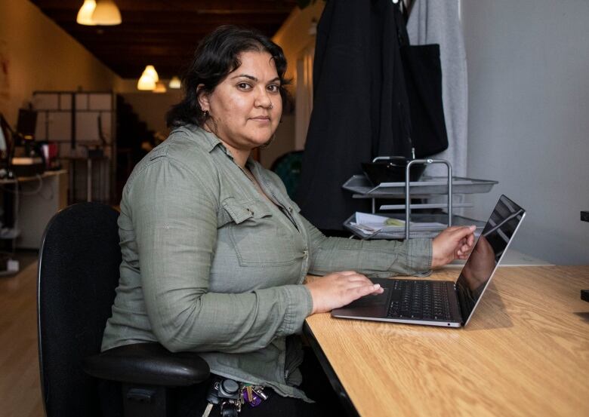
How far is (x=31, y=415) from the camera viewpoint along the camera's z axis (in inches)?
97.0

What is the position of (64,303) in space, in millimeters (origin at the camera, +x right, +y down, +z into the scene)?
(-419, 173, 1176)

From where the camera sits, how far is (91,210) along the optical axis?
4.40 feet

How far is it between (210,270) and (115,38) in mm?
12426

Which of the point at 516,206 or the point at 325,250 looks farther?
the point at 325,250

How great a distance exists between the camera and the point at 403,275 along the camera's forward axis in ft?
5.34

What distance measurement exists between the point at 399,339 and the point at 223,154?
1.93ft

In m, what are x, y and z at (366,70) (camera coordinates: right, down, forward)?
(0.23, -0.45, 2.10)

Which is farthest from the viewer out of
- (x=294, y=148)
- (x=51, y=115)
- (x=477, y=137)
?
(x=51, y=115)

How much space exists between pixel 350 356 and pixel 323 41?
1467 millimetres

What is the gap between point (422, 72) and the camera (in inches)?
86.6

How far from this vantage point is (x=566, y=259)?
1.81 meters

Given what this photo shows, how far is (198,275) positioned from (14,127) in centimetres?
842

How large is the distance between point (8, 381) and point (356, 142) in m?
1.85

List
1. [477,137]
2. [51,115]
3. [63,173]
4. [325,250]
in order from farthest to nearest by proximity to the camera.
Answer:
1. [51,115]
2. [63,173]
3. [477,137]
4. [325,250]

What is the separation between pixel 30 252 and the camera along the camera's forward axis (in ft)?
19.3

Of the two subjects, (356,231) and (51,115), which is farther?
(51,115)

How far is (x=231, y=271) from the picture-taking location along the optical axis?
4.21 ft

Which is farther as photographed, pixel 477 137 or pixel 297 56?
pixel 297 56

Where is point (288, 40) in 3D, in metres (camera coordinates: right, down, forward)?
(-0.10, -2.60, 9.98)

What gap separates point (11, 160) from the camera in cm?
535

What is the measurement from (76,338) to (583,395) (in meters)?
0.87

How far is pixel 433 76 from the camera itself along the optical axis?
2.21m
